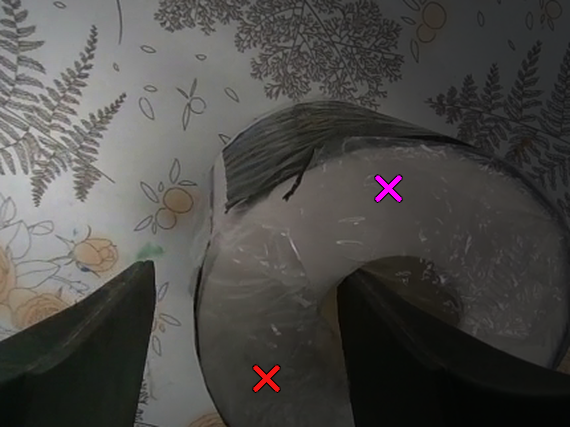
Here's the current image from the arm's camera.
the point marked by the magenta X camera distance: 12.2 centimeters
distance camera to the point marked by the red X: 13.3 centimeters
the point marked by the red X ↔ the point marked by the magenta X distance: 5.7 centimeters
